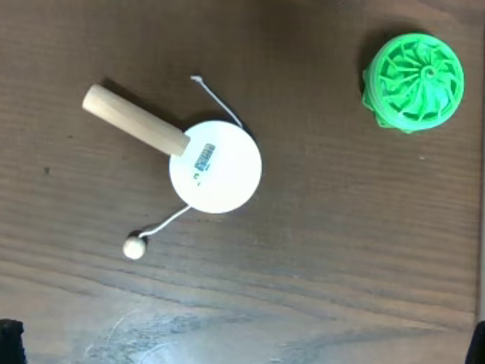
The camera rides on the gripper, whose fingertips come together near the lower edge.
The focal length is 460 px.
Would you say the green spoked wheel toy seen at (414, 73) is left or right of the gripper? Right.
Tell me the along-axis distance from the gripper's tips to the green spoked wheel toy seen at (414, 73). 172 mm.
